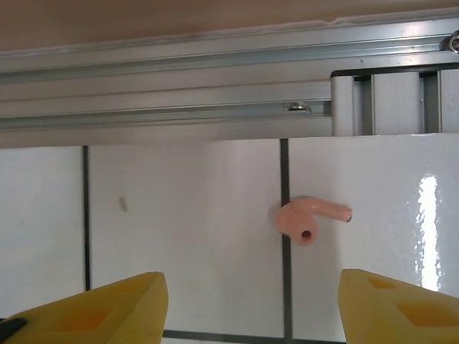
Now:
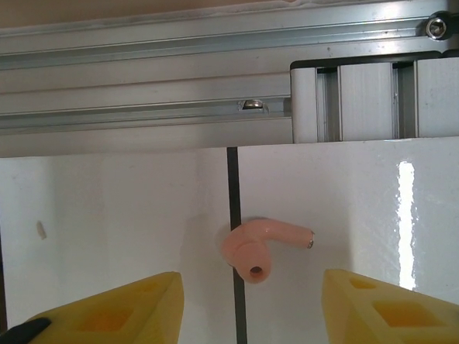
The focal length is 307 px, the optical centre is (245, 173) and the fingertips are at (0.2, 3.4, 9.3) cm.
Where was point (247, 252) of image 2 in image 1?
[299, 219]
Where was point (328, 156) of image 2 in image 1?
[364, 146]
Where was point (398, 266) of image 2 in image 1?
[424, 240]
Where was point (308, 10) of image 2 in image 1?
[344, 28]
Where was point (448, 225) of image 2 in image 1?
out of view
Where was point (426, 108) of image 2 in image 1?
[448, 110]
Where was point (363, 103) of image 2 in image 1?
[393, 105]
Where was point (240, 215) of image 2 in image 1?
[289, 194]
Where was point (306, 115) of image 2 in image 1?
[345, 114]
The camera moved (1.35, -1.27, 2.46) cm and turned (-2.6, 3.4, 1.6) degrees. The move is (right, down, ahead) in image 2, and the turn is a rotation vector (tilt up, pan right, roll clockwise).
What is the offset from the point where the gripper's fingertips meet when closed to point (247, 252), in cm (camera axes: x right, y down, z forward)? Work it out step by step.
In image 1: (299, 219)
Lens distortion: small
With the camera's turn undone = (299, 219) rotated by (2.6, -3.4, -1.6) degrees = (281, 203)
Disparity in y = 203 - 252 = -49 px
Pixels from centre = 203 - 173 = 30 px
Depth = (focal length × move down - pixels from centre × move ahead) / disparity = (307 × (-1.27) - 30 × 2.46) / (-49) = (-389.89 - 73.8) / (-49) = -463.69 / (-49) = 9.5 cm
Right of the camera = (x - centre x) × depth / focal length = (247 - 245) × 9.5 / 307 = 0.1 cm
Down from the camera = (y - centre y) × depth / focal length = (252 - 173) × 9.5 / 307 = 2.4 cm
Offset = (right, down, depth) - fingertips = (0.1, 2.4, 9.5) - (0.2, 3.4, 9.3) = (-0.1, -1.0, 0.2) cm
If I closed now, would that point be between the fingertips? maybe
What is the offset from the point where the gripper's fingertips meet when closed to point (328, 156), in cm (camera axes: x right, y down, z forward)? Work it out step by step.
In image 1: (364, 146)
Lens distortion: small
With the camera's turn undone = (364, 146) rotated by (2.6, -3.4, -1.6) degrees = (343, 130)
Disparity in y = 130 - 156 = -26 px
Pixels from centre = 130 - 173 = -43 px
Depth = (focal length × move down - pixels from centre × move ahead) / disparity = (307 × (-1.27) - (-43) × 2.46) / (-26) = (-389.89 - (-105.78)) / (-26) = -284.11 / (-26) = 10.9 cm
Right of the camera = (x - centre x) × depth / focal length = (328 - 245) × 10.9 / 307 = 2.9 cm
Down from the camera = (y - centre y) × depth / focal length = (156 - 173) × 10.9 / 307 = -0.6 cm
Offset = (right, down, depth) - fingertips = (2.9, -0.6, 10.9) - (0.2, 3.4, 9.3) = (2.7, -4.0, 1.6) cm
If I closed now, would that point be between the fingertips? no
